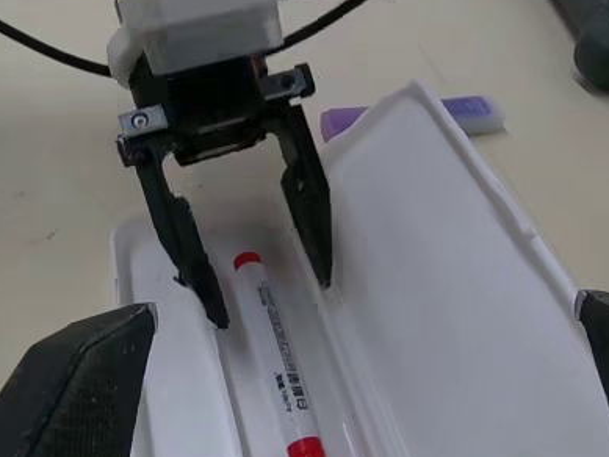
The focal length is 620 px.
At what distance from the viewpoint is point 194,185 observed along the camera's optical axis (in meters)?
0.338

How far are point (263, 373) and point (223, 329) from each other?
0.027m

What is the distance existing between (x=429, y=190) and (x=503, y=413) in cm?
9.6

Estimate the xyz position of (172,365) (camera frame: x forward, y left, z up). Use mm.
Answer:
(261, 56, -58)

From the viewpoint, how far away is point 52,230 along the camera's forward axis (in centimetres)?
31.5

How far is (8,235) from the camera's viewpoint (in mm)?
313

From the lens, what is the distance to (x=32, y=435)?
6.2 cm

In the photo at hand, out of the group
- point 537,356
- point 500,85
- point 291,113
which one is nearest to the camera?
point 537,356

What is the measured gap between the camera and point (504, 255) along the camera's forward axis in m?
0.223

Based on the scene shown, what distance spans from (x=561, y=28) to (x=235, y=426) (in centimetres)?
40.8

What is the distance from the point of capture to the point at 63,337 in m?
0.081

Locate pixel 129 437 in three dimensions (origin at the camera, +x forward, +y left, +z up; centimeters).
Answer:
(8.8, 2.5, -3.0)

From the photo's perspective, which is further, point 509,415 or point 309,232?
point 309,232

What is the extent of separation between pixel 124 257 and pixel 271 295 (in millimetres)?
78

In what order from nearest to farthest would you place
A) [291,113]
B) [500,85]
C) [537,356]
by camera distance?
1. [537,356]
2. [291,113]
3. [500,85]

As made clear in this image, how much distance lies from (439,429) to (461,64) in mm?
296

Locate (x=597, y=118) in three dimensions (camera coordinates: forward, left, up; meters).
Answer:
(0.407, -0.193, 0.072)

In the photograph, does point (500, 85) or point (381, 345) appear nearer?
point (381, 345)

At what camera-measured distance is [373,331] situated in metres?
0.259

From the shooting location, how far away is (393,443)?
0.234 metres

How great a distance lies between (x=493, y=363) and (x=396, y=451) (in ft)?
0.170

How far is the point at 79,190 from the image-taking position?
33.7cm
